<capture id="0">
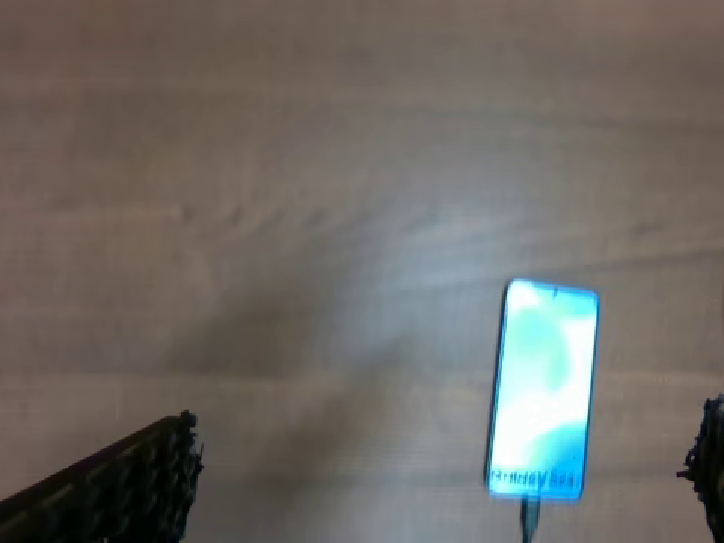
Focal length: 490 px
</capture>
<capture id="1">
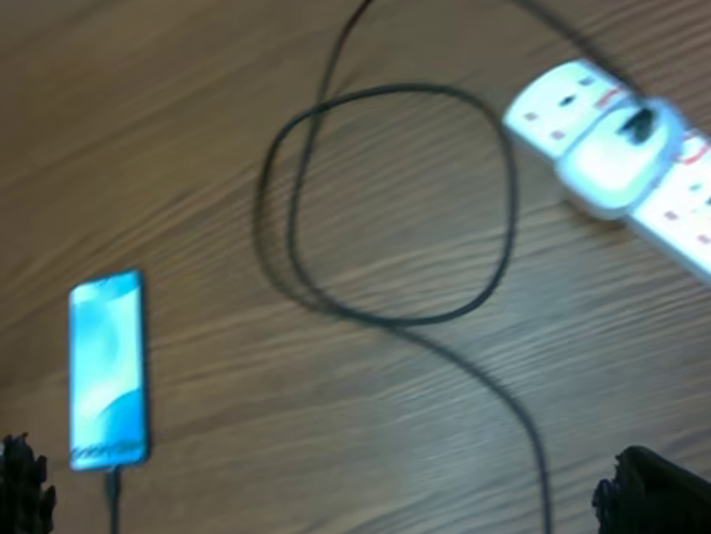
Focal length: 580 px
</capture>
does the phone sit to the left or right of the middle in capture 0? right
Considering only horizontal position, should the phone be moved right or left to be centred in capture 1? right
